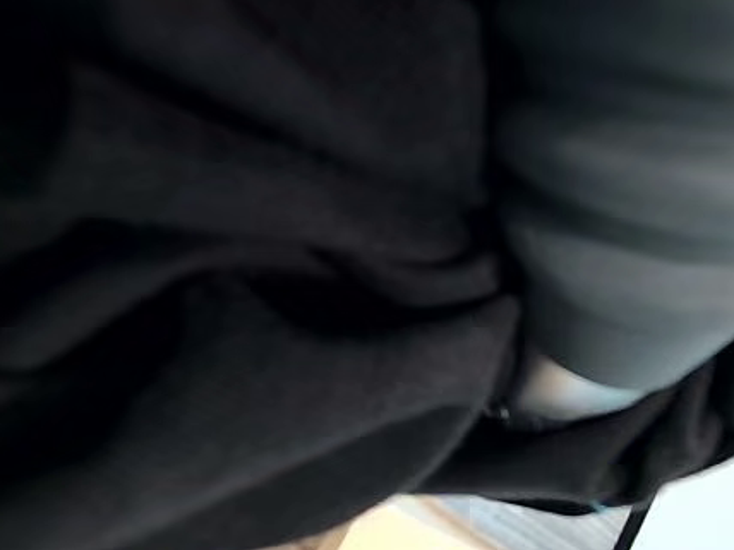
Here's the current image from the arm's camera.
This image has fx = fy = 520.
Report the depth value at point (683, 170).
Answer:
around 60 mm
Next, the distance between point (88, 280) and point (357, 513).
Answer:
around 48 mm
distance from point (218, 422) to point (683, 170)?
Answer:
around 61 mm
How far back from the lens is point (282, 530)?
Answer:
around 73 mm
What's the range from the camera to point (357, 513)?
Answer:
around 75 mm
